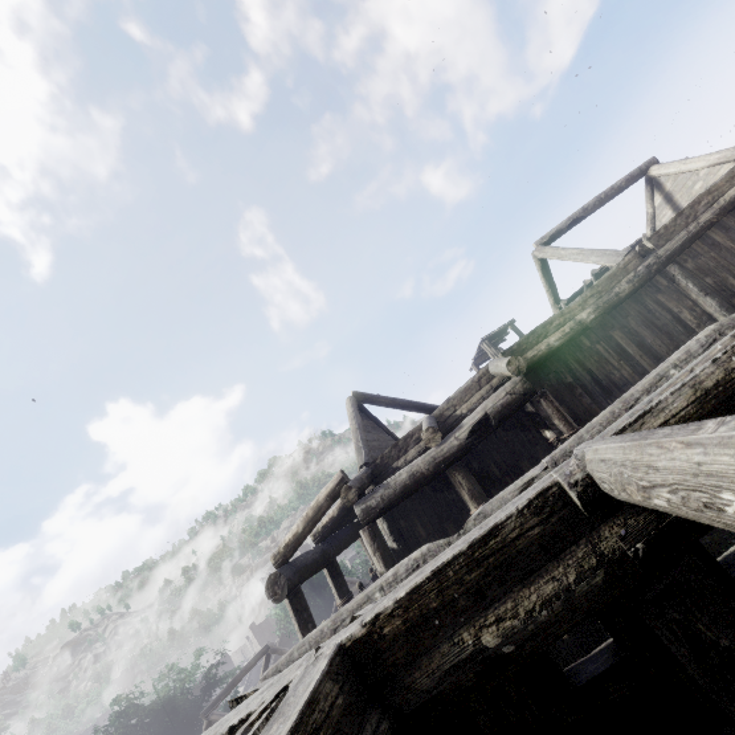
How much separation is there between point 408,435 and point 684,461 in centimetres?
975

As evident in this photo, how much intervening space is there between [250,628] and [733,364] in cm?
9437

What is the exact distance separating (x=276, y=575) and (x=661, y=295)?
11098mm

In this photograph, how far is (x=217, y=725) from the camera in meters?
3.45

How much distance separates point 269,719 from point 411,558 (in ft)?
9.54

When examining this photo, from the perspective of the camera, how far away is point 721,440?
1.38 meters

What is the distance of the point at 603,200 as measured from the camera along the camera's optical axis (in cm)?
1528

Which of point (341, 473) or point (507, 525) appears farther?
point (341, 473)

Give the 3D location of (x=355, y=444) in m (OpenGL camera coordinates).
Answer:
(-0.35, -2.39, -13.17)

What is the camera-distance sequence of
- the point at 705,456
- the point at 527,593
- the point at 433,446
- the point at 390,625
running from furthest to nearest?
the point at 433,446, the point at 390,625, the point at 527,593, the point at 705,456

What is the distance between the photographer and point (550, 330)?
1071 cm

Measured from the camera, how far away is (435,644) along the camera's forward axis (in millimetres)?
2975

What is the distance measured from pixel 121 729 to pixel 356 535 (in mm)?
32612

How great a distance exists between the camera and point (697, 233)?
1006 centimetres

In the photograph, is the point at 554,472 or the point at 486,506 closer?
the point at 554,472

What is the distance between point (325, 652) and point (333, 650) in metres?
0.20

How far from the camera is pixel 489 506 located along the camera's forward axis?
503 cm

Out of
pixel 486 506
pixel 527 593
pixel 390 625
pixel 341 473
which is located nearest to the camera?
pixel 527 593

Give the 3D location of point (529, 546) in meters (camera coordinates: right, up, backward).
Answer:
(1.14, -1.26, -2.93)

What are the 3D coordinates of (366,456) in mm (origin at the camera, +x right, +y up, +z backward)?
(-19, -2570, -12245)

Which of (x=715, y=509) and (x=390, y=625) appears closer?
(x=715, y=509)

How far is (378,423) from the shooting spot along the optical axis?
1795 centimetres

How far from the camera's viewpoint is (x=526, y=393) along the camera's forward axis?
8.37 m
